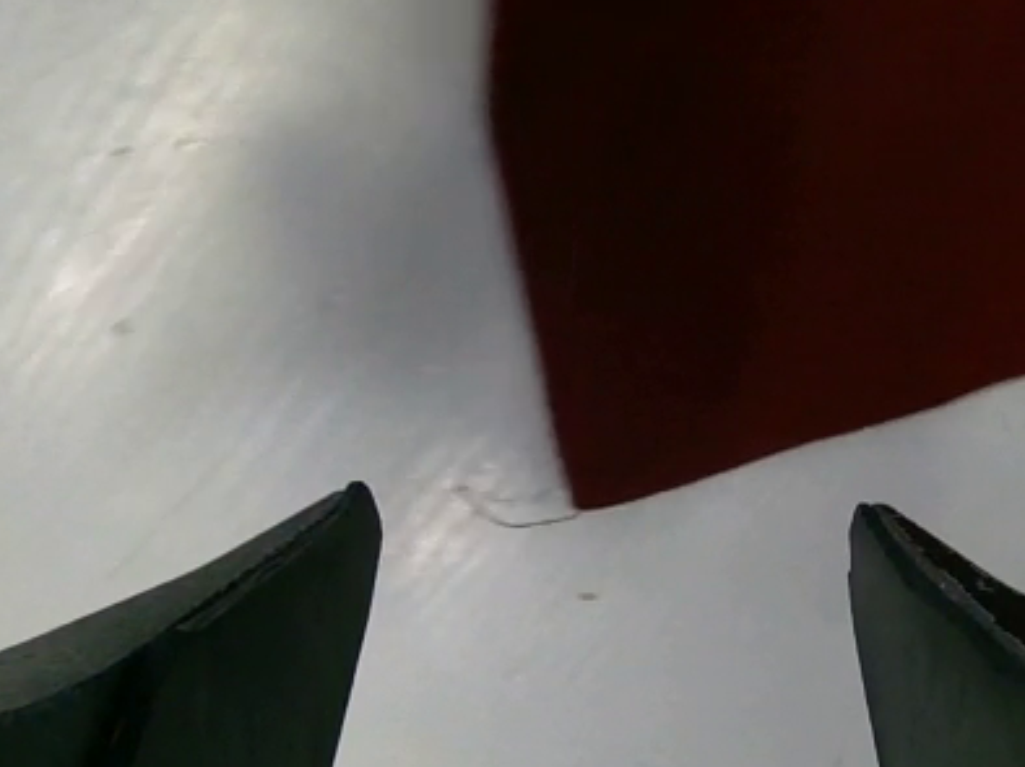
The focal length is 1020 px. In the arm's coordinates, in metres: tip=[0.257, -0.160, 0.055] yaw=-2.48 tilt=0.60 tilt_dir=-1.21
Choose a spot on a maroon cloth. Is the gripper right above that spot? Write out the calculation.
Maroon cloth: at (919, 89)
Spot straight below the gripper: (574, 423)
Gap right in the image ~ 0.063 m
Gap up in the image ~ 0.060 m
Image right, in the arm's axes = (cos(yaw), sin(yaw)) = (cos(-2.48), sin(-2.48)) = (-0.789, -0.614)
Image up, in the arm's axes = (-sin(yaw), cos(yaw)) = (0.614, -0.789)
Move = gap right * image right + gap up * image up = 0.063 * (-0.789, -0.614) + 0.060 * (0.614, -0.789) = (-0.013, -0.086) m
Goal = tip + move = (0.257, -0.160) + (-0.013, -0.086) = (0.244, -0.246) m
Distance to move = sqrt((-0.013)**2 + (-0.086)**2) = 0.087 m
Lined up (within 0.02 m)? 0.087 >= 0.02, so no
